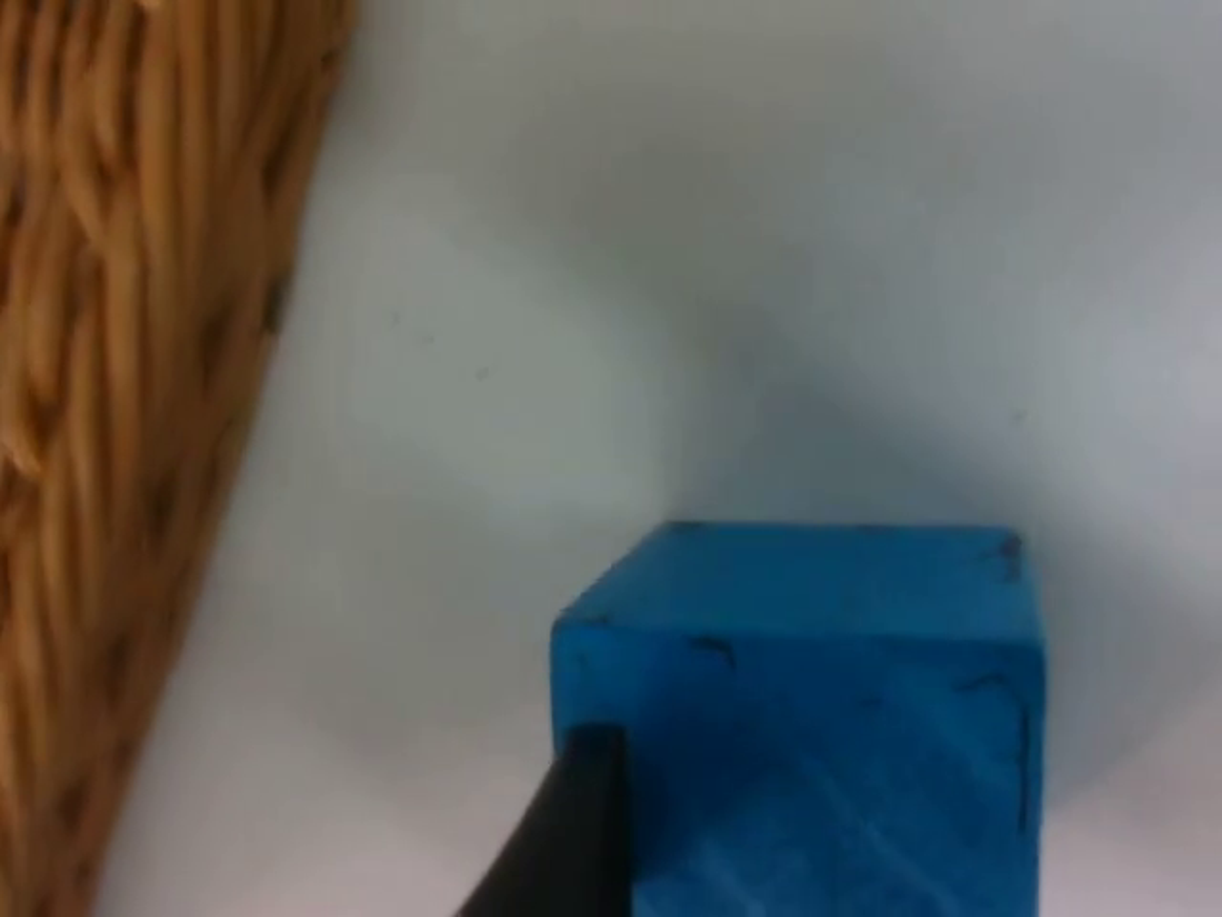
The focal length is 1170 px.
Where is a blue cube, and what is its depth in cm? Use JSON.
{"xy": [802, 726], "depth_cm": 11.0}
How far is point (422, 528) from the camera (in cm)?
17.0
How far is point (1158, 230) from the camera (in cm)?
13.7
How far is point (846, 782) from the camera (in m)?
0.11
